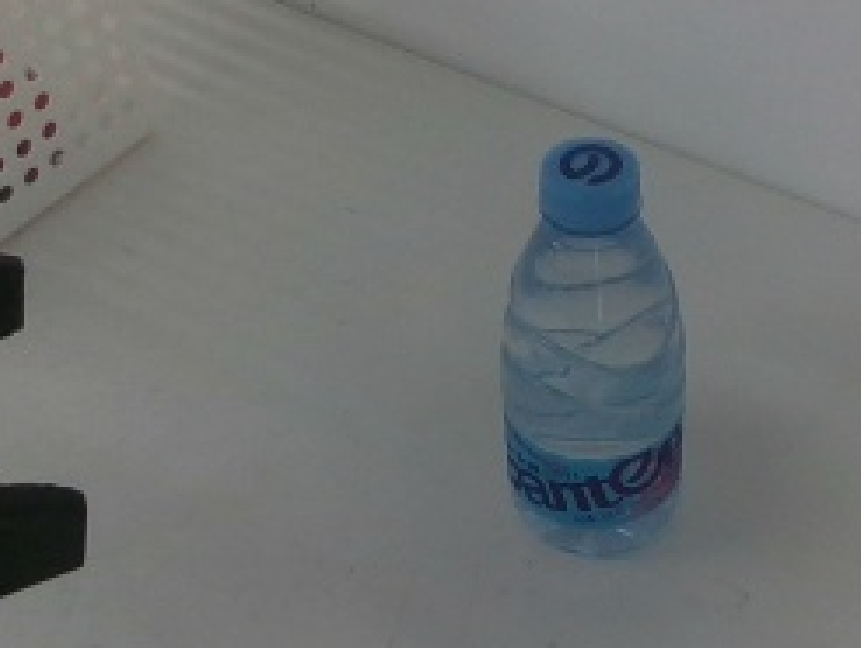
Prompt: The bottle: how wide? [centimetres] Just the number.
Response: 6.0

Prompt: Estimate the camera's range to the bottle. [centimetres] Just the number.
Response: 50.9

